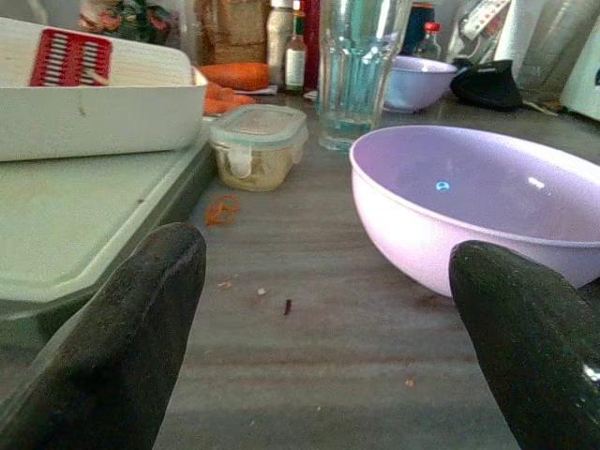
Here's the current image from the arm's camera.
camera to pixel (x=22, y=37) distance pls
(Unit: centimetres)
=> 28.3 centimetres
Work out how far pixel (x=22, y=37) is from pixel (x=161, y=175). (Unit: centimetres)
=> 15.7 centimetres
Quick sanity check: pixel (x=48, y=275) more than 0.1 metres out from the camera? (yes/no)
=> yes
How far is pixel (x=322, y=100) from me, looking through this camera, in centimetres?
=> 37.4 centimetres
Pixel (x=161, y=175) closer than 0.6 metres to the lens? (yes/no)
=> yes
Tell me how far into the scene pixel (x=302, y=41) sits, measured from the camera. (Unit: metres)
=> 0.555 metres
